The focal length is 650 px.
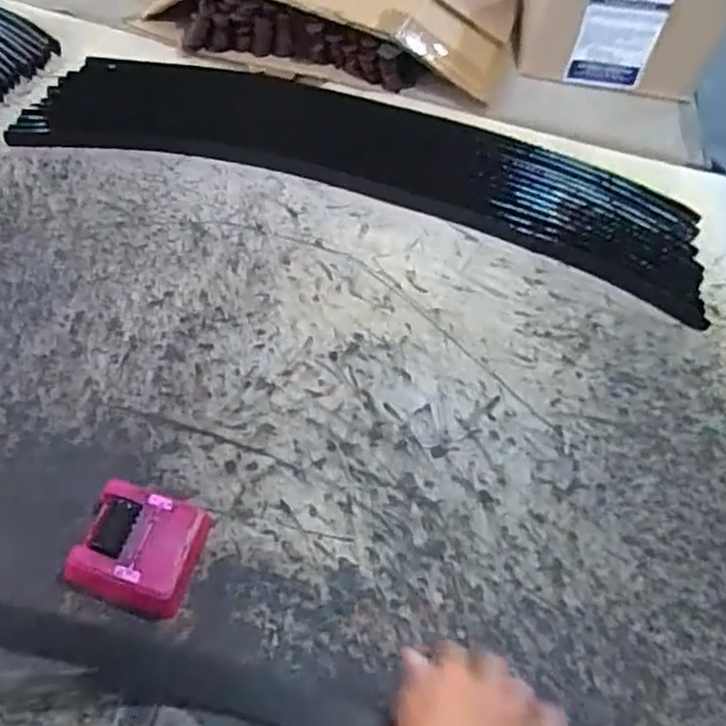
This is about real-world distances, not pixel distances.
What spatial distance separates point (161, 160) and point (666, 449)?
816mm

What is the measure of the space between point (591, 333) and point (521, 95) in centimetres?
64.6

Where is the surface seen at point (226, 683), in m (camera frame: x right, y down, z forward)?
(-0.126, 0.282, 0.622)

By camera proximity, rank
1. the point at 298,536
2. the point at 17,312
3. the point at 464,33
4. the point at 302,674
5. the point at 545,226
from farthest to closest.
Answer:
the point at 464,33 → the point at 545,226 → the point at 17,312 → the point at 298,536 → the point at 302,674

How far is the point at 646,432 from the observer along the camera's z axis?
2.824 ft

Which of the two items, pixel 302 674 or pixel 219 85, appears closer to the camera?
pixel 302 674

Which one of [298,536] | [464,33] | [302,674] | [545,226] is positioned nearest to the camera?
[302,674]

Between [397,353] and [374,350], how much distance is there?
3.0 cm

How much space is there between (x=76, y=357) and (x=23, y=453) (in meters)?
0.131

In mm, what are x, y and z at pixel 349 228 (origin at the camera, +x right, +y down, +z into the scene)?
(-22, -206, 978)

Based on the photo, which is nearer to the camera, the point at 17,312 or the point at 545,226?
the point at 17,312

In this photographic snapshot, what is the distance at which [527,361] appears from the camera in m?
0.883

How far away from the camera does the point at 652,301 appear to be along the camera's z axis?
98.5cm

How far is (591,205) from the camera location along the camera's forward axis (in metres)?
1.065

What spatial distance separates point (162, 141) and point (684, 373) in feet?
2.872

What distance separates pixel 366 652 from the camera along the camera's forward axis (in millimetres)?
658

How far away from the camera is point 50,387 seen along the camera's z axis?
2.449ft

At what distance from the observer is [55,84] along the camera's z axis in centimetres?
103.2

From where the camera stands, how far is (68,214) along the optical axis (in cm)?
90.6

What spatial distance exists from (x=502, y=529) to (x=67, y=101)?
3.096 ft

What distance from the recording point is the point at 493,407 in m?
0.833

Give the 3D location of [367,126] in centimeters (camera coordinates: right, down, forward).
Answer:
(0.8, -41.6, 111.1)
